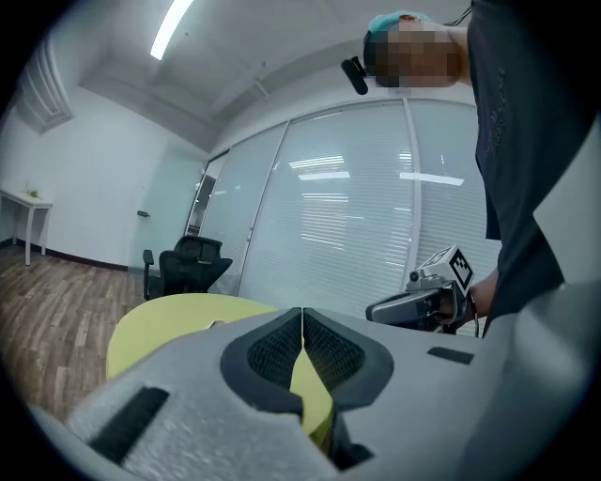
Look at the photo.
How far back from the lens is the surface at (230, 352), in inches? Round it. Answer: 2 in
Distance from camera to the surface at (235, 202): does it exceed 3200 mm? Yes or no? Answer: no
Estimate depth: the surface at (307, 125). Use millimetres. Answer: 1107 mm
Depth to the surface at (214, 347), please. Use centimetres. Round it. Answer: 5 cm
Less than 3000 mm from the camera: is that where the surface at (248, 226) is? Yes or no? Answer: yes
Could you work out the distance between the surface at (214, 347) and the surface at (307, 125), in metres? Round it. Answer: 1.54 m
